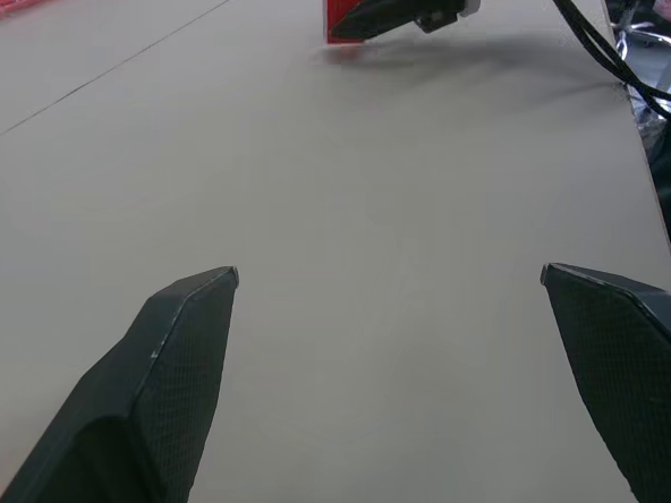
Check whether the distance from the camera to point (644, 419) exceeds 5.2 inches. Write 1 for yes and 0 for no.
0
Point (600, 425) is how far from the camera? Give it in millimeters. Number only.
78
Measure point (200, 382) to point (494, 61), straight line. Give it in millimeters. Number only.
334
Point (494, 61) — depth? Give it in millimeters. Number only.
329
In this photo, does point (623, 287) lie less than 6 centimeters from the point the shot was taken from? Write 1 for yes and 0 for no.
0
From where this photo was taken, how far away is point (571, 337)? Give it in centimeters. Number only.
9.0
